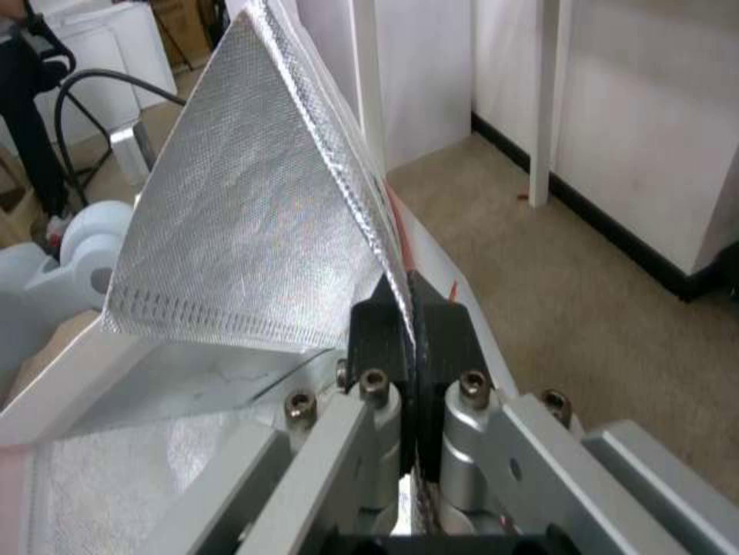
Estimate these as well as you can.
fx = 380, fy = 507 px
Q: how far apart pixel (569, 358) and pixel (710, 441)
[centimeters] Digits only.
A: 25.1
Q: how far apart pixel (179, 215) and pixel (590, 227)
[centimeters] Digits only.
A: 115.4
Q: how far apart pixel (587, 288) and pixel (695, 70)
[centimeters] Digits only.
A: 39.7
